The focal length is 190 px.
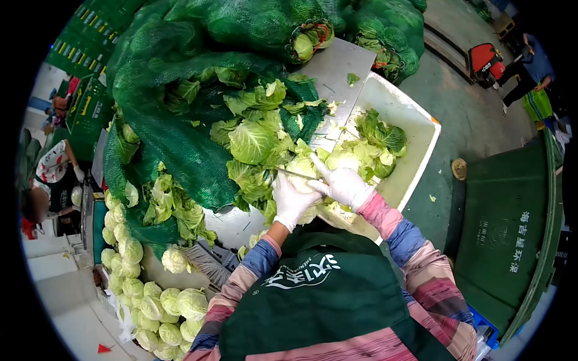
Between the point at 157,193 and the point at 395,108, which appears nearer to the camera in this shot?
the point at 157,193

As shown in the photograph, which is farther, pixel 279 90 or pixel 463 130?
pixel 463 130

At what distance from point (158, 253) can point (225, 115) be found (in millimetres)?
661

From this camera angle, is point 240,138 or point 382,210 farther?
point 240,138

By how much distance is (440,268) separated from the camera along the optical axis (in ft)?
0.76

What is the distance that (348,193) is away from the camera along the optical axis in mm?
377

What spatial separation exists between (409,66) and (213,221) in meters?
1.04

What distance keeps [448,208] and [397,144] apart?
3.238ft

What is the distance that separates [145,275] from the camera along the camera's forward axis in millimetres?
611

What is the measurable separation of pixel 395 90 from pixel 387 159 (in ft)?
1.23

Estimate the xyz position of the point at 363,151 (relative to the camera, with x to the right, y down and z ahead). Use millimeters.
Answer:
(347, -167, 908)

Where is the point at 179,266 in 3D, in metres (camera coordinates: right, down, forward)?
(-0.435, 0.306, 0.536)

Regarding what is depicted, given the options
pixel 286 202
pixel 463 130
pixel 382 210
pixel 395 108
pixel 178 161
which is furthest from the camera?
pixel 463 130

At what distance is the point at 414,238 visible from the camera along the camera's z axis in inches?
11.72

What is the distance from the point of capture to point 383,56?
59.5cm

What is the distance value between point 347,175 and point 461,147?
5.987ft

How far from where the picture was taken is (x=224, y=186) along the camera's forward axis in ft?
1.78

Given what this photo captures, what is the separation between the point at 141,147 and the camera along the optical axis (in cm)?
63.3

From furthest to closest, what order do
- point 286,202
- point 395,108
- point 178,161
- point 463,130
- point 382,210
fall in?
point 463,130 → point 395,108 → point 178,161 → point 286,202 → point 382,210

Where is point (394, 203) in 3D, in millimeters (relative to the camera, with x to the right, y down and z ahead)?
(406, 84, 688)

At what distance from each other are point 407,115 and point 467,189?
0.91m

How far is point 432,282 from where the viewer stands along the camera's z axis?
209mm

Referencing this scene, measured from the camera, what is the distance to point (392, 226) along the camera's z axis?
0.33 metres
